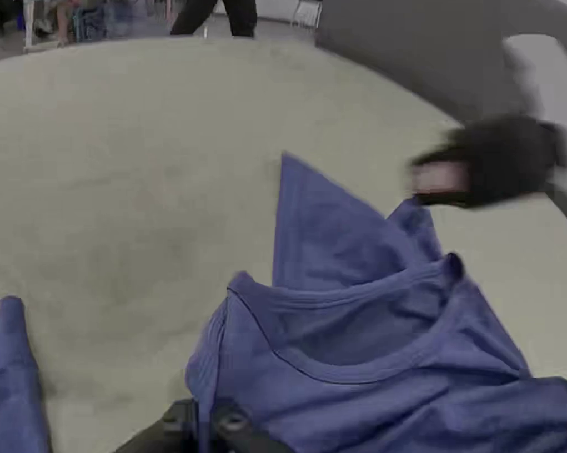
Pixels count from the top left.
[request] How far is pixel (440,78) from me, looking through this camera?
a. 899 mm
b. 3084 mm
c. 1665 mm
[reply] a
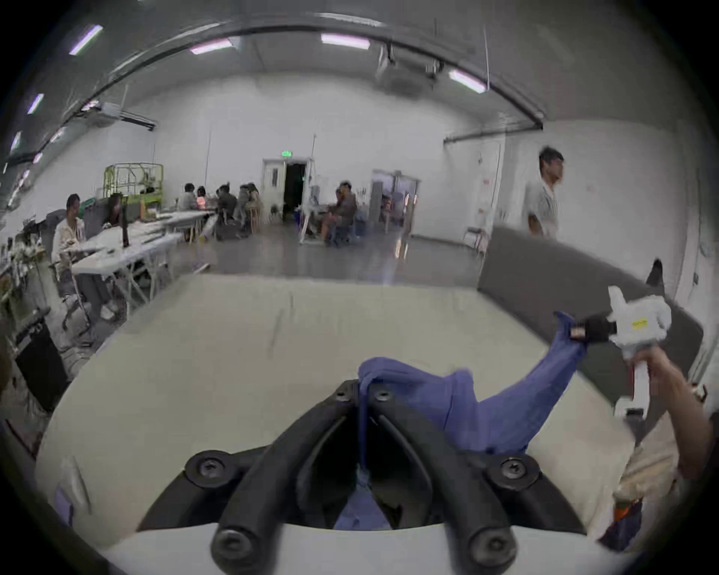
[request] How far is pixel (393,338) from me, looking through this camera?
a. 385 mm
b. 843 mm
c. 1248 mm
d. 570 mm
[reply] b
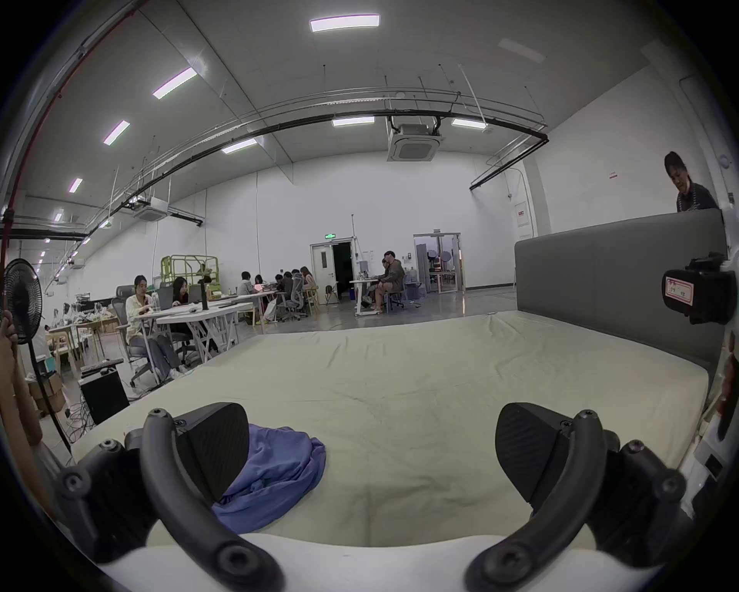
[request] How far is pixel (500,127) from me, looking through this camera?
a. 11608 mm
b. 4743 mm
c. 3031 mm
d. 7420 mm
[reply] b
